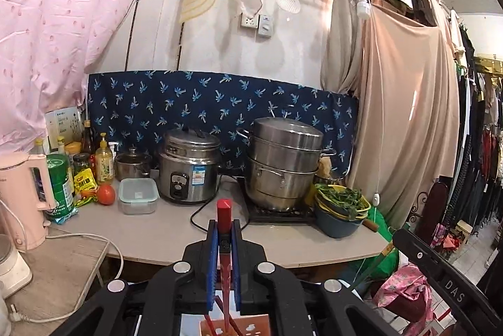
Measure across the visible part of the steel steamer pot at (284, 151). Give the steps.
True size ≈ 33.4 cm
Edge pixels: (247, 194), (300, 122)
Size in the image = √((300 - 247)² + (194 - 122)²) = 89 px
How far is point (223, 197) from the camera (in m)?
0.940
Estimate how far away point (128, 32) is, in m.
0.896
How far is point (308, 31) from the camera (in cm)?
98.8
